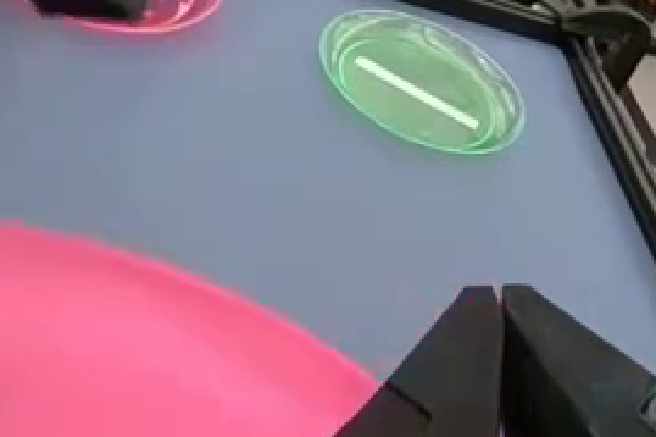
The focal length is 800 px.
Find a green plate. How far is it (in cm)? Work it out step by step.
Location: (410, 74)
Edges: (320, 42), (524, 123)
Span in the image = √((524 − 320)² + (123 − 42)²) = 219 px
Physical span ≈ 15.6 cm
Depth = focal length × physical span ÷ span in the image = 800 × 15.6 ÷ 219 = 57.0 cm
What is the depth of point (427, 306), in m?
0.420
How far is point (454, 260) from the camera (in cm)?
45.7
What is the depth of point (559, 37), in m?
0.695
